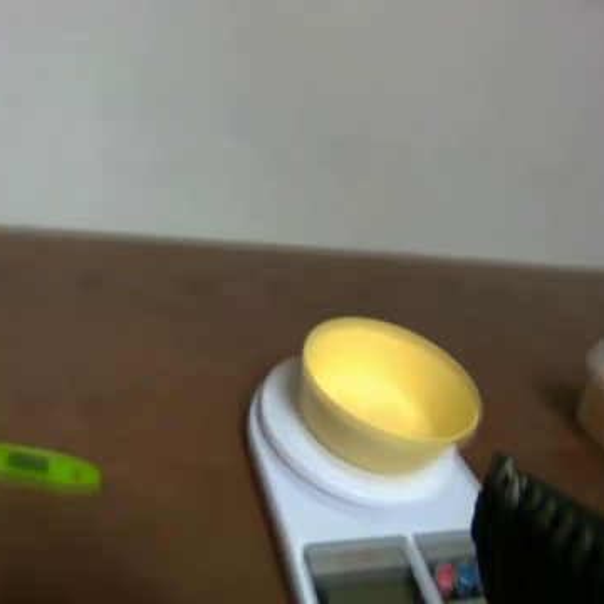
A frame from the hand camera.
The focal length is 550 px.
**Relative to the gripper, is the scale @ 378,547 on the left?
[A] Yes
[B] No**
[B]

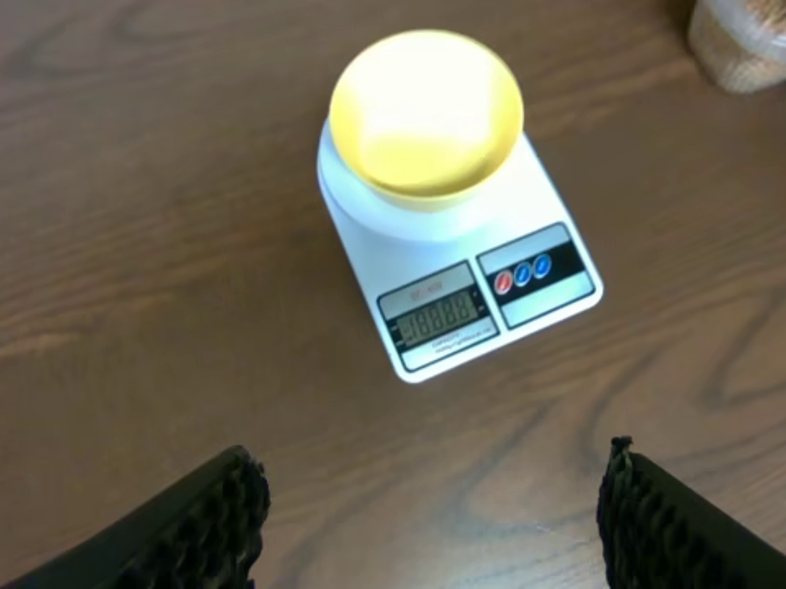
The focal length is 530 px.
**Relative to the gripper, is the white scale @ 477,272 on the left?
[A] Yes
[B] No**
[B]

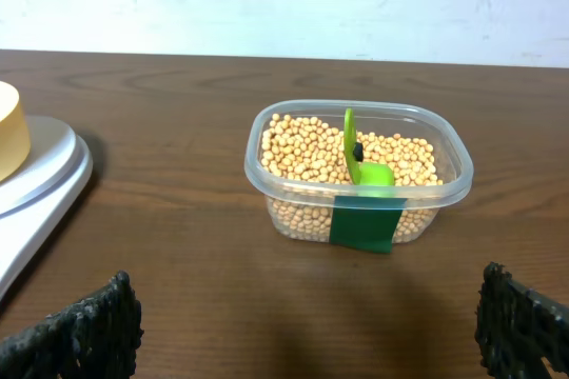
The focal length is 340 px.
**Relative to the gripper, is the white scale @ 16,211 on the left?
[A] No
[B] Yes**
[B]

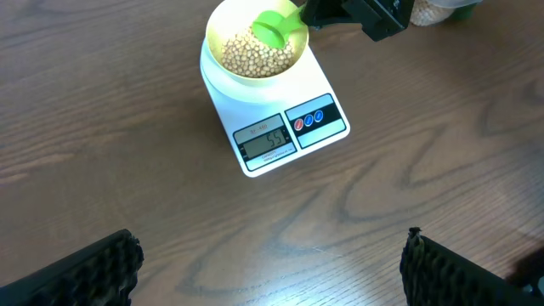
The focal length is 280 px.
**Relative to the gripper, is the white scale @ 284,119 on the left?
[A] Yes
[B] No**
[B]

